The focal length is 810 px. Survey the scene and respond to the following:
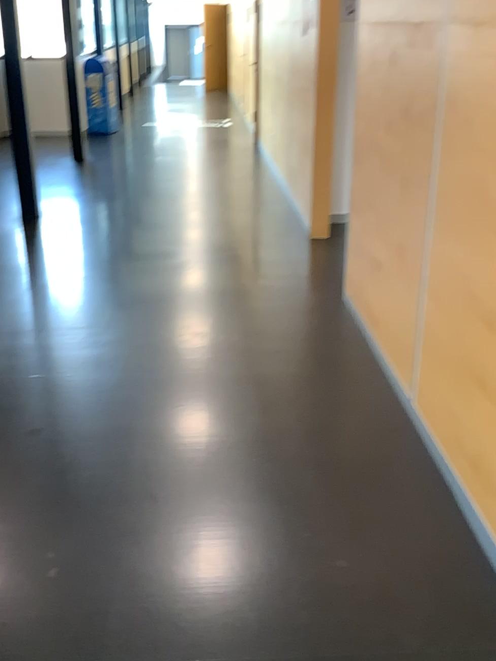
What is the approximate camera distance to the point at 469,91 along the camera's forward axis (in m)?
2.63

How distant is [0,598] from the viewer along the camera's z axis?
2.35 meters

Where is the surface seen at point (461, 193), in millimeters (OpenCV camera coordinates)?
(714, -455, 2725)

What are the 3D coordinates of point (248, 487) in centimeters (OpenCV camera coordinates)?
(0, 57, 295)

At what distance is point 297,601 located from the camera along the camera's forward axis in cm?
234

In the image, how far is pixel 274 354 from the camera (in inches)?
163

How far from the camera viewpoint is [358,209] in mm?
4258

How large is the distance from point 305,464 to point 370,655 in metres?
1.04

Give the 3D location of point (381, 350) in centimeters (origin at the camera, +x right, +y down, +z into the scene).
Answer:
(65, 10, 398)

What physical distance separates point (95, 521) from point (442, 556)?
3.75ft

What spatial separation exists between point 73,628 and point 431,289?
5.80 ft

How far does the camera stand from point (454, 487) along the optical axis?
9.43 feet

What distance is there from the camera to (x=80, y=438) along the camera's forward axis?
130 inches

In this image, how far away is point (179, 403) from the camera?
142 inches

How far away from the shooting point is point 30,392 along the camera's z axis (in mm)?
3704
